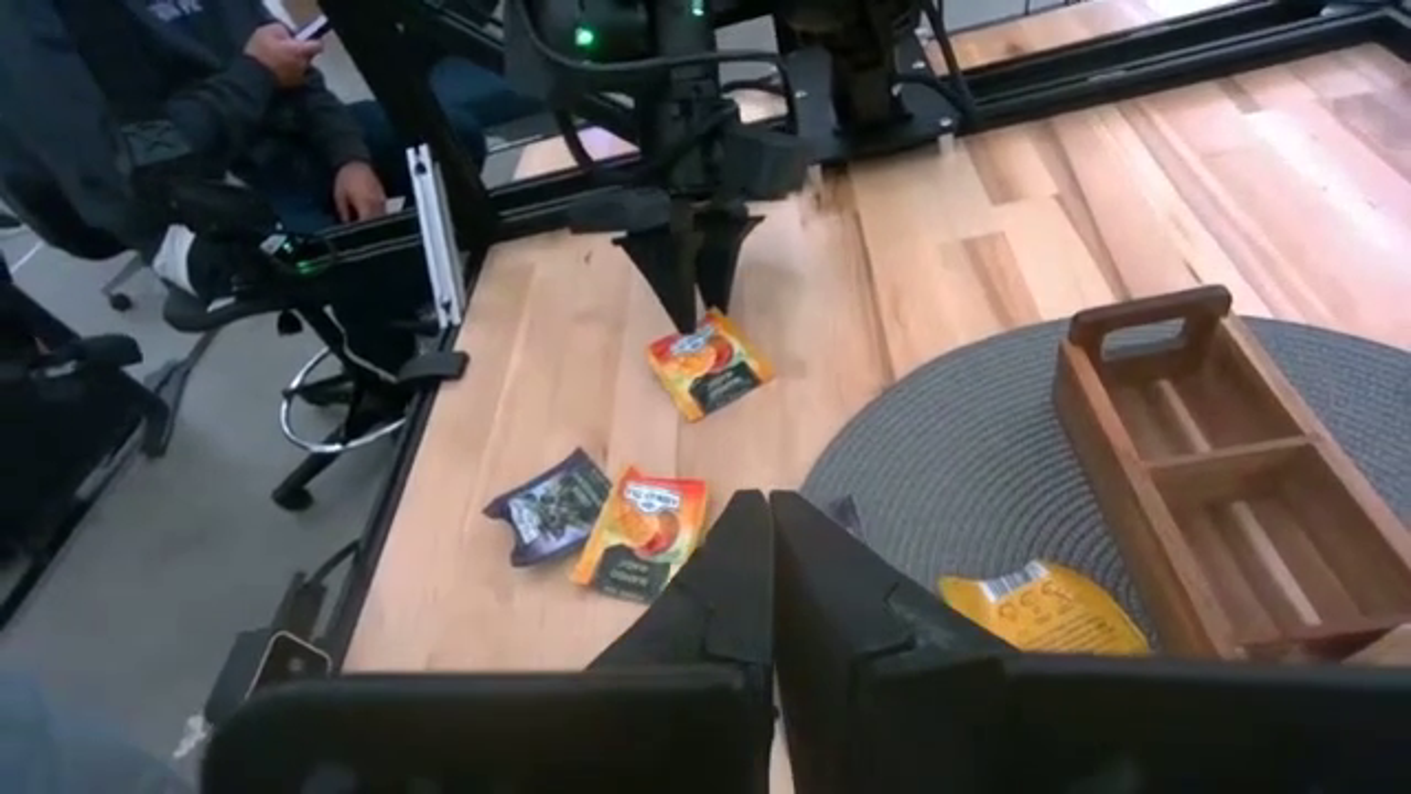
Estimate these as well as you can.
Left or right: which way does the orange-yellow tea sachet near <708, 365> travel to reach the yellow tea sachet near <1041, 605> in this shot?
right

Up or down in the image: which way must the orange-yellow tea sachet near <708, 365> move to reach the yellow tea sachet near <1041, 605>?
down

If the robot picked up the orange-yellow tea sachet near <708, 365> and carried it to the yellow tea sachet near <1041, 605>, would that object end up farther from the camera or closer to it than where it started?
closer

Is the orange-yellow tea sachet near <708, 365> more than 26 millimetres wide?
yes

